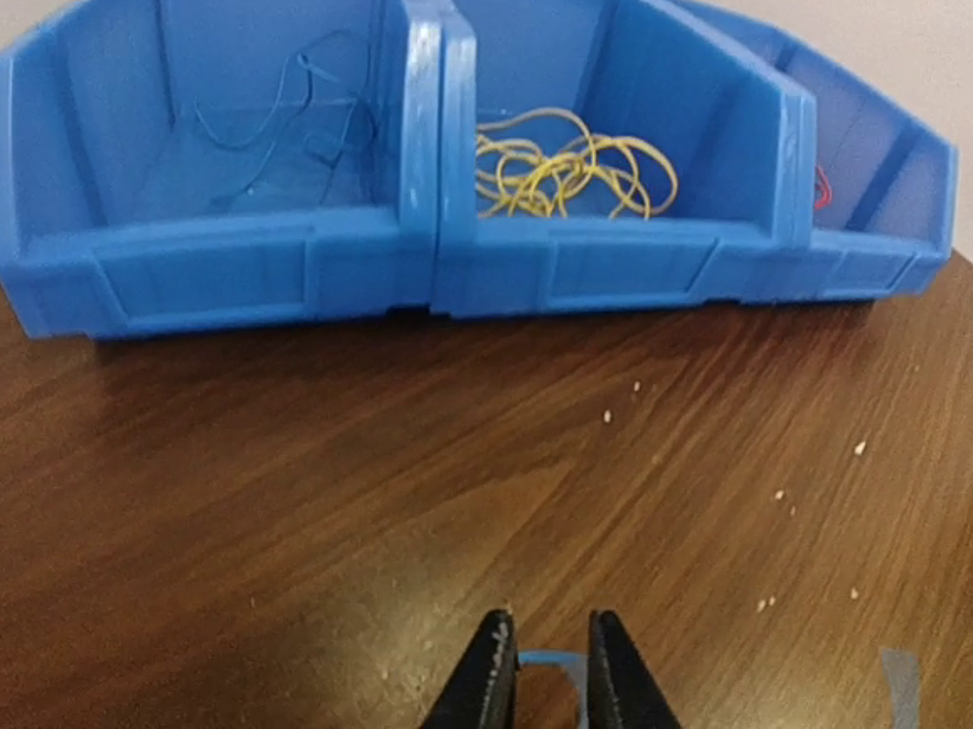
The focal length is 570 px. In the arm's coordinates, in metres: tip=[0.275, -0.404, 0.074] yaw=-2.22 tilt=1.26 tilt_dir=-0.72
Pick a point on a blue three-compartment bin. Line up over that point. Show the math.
Blue three-compartment bin: at (234, 138)
Spot straight below the gripper: (501, 699)
Gap right in the picture ≈ -0.185 m
Gap up in the picture ≈ 0.259 m
Picture right, in the arm's axes = (cos(yaw), sin(yaw)) = (cos(-2.22), sin(-2.22)) = (-0.605, -0.797)
Picture up, in the arm's axes = (-sin(yaw), cos(yaw)) = (0.797, -0.605)
Move = gap right · picture right + gap up · picture up = -0.185 · (-0.605, -0.797) + 0.259 · (0.797, -0.605) = (0.318, -0.009) m
New position = tip + move = (0.275, -0.404) + (0.318, -0.009) = (0.593, -0.413) m
Length of the move = √(0.318² + (-0.009)²) = 0.318 m
Already lined up (within 0.02 m)? 0.318 ≥ 0.02, so no
